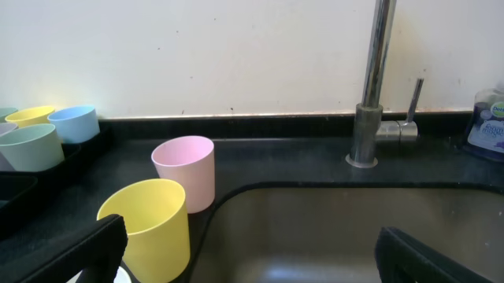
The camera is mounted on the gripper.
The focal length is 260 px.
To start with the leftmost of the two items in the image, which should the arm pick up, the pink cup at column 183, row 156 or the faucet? the pink cup
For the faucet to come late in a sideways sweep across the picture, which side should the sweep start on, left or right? left
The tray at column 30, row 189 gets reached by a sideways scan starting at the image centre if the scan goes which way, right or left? left
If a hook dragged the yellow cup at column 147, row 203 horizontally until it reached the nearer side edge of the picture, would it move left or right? left
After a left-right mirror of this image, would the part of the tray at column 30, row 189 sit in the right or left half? right
